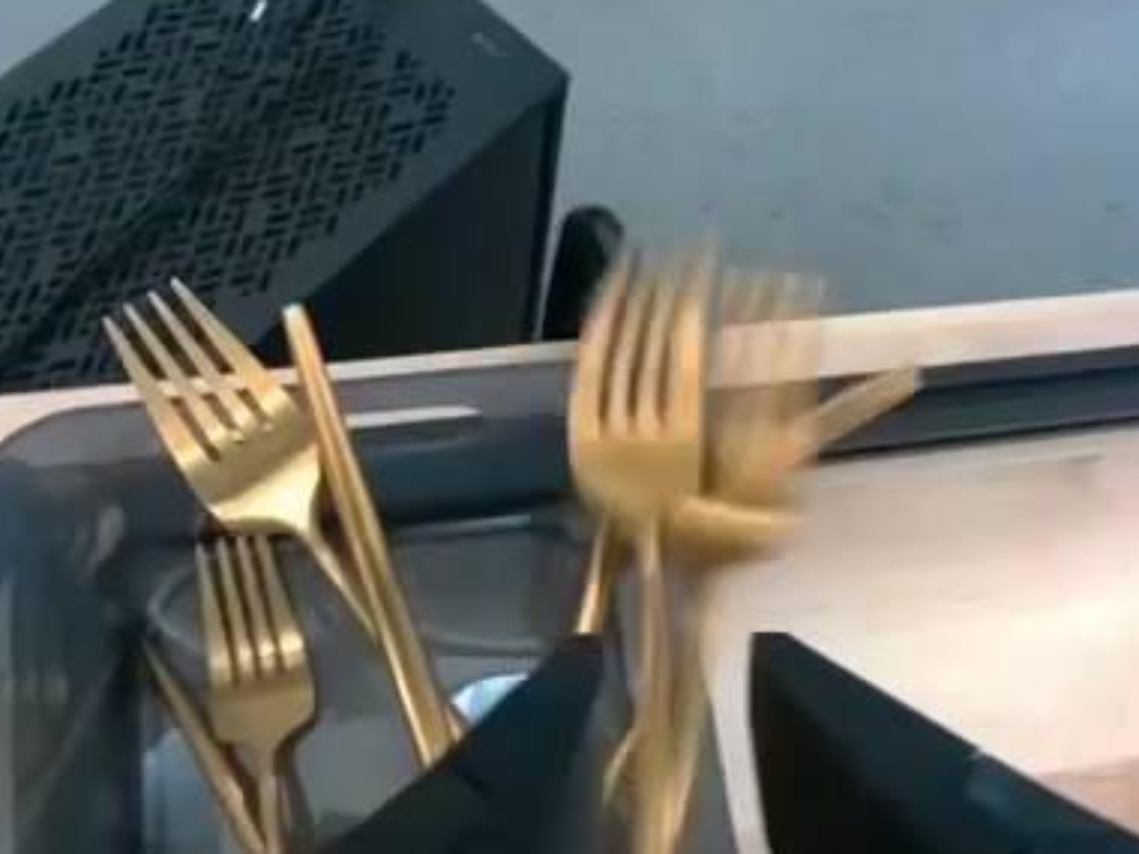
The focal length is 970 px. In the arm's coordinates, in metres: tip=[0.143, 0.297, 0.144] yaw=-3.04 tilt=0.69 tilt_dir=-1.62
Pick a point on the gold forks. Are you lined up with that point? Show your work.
Gold forks: at (259, 438)
Spot straight below the gripper: (560, 774)
Offset right in the picture ≈ -0.065 m
Offset up in the picture ≈ 0.055 m
Picture right, in the arm's axes = (cos(yaw), sin(yaw)) = (cos(-3.04), sin(-3.04)) = (-0.995, -0.101)
Picture up, in the arm's axes = (-sin(yaw), cos(yaw)) = (0.101, -0.995)
Move = offset right × picture right + offset up × picture up = -0.065 × (-0.995, -0.101) + 0.055 × (0.101, -0.995) = (0.070, -0.048) m
Target = tip + move = (0.143, 0.297) + (0.070, -0.048) = (0.213, 0.249) m
Length of the move = √(0.070² + (-0.048)²) = 0.085 m
Lined up (within 0.02 m)? 0.085 ≥ 0.02, so no
